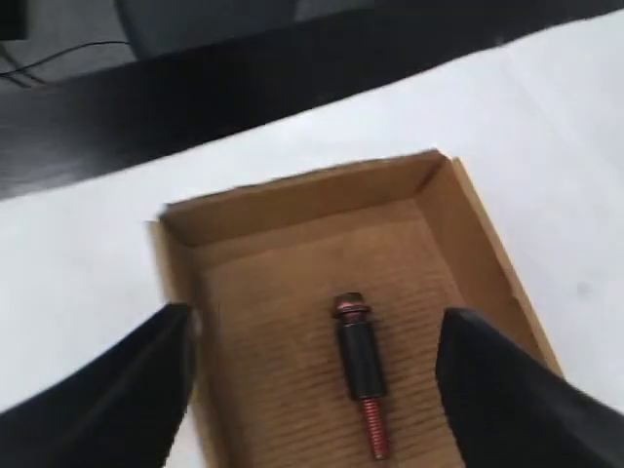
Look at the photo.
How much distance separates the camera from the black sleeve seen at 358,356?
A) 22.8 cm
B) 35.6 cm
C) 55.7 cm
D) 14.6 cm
A
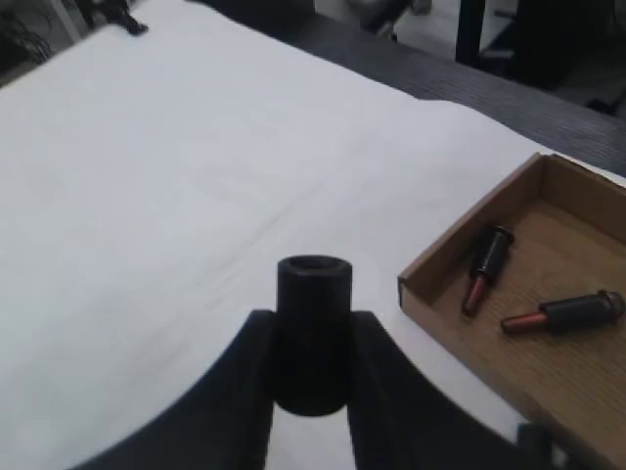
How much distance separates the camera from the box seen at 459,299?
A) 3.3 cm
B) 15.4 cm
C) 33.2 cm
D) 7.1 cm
C
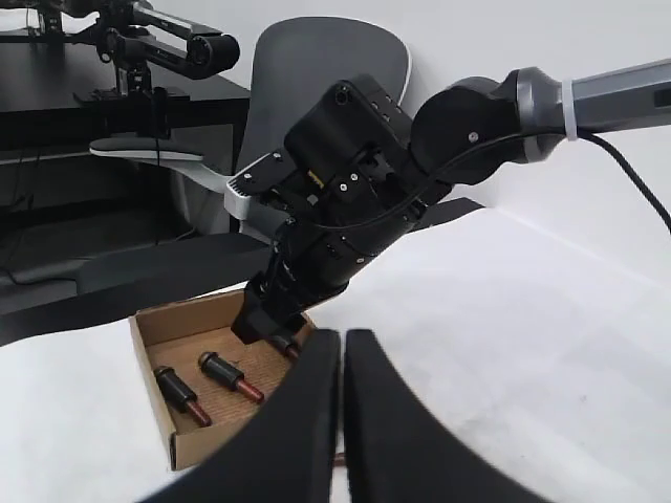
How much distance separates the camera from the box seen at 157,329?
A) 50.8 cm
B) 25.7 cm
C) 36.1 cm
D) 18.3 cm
A
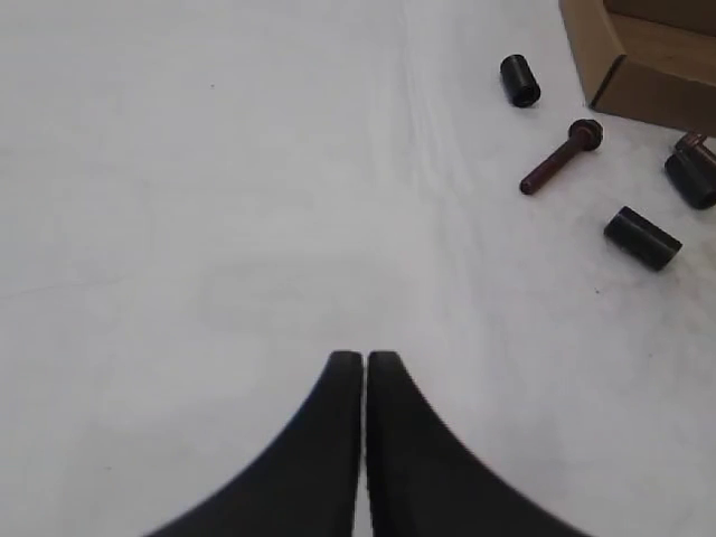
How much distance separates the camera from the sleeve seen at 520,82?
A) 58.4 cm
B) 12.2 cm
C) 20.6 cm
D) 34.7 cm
D
